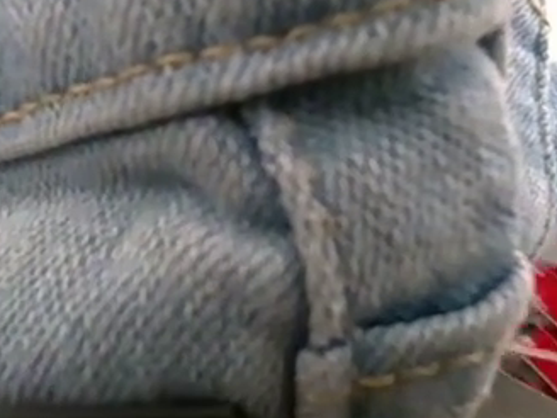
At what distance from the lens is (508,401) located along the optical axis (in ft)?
0.198

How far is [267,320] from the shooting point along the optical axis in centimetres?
5.7

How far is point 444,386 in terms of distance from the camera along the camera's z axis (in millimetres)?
61

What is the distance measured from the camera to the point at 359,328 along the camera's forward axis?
0.195ft

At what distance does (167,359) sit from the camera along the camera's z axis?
57 mm

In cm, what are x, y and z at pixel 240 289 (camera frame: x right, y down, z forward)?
(-0.4, 0.8, 5.6)

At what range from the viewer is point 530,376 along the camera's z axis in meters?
3.015

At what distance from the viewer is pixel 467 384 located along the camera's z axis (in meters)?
0.061

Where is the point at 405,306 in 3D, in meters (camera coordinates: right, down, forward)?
(0.014, 0.011, 0.060)

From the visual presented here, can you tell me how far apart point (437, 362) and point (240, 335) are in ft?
0.071

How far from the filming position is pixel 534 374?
2996 millimetres

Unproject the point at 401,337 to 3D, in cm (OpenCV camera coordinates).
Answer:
(1.3, 1.4, 5.9)

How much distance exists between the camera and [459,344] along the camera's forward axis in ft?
0.196
